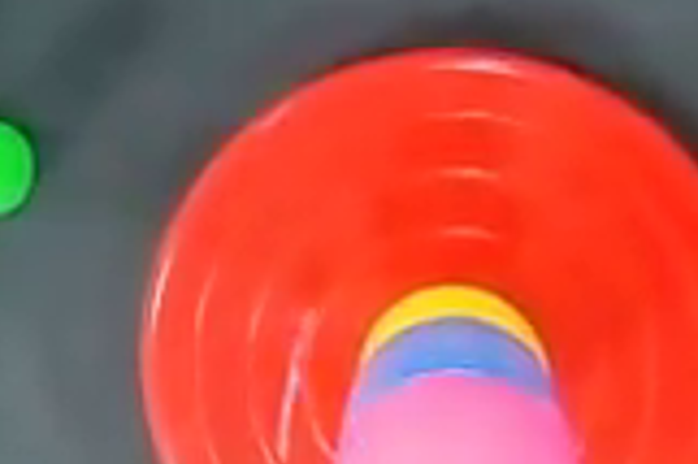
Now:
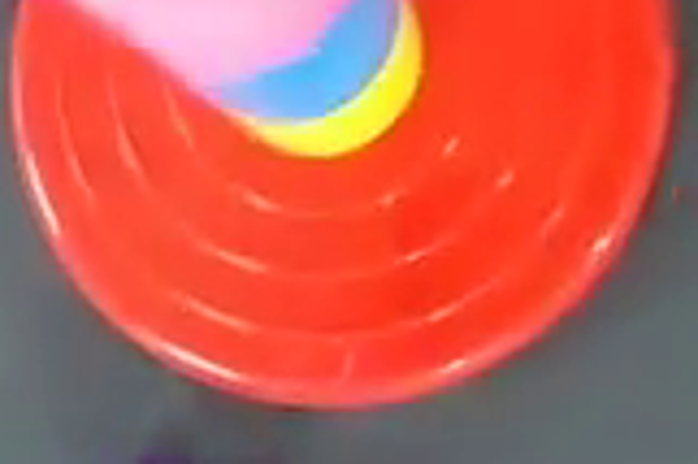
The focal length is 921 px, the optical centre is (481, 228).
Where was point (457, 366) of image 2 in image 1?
out of view
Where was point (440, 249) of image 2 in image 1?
out of view
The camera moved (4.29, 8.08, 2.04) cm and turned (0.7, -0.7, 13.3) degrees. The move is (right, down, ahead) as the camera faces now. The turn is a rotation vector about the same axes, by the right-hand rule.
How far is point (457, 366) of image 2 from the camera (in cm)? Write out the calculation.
Same point in image 1: out of view, so can't triangulate
Depth by eye ~ 21.6 cm
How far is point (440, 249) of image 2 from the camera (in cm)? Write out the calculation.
Same point in image 1: out of view, so can't triangulate
Depth by eye ~ 21.5 cm
